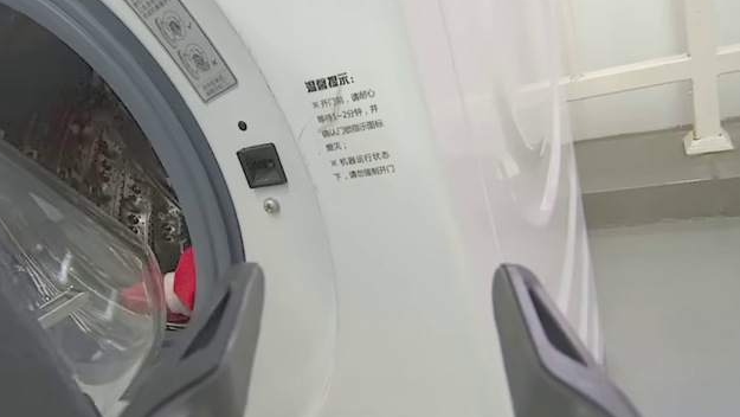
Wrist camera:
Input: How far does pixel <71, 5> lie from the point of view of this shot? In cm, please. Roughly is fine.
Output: 28 cm
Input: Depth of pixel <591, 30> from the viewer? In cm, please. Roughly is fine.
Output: 95 cm
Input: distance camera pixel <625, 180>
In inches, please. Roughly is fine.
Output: 38 in
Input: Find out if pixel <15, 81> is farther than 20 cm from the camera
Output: Yes
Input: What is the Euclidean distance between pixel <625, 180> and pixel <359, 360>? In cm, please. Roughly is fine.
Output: 79 cm
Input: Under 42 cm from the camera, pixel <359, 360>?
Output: Yes
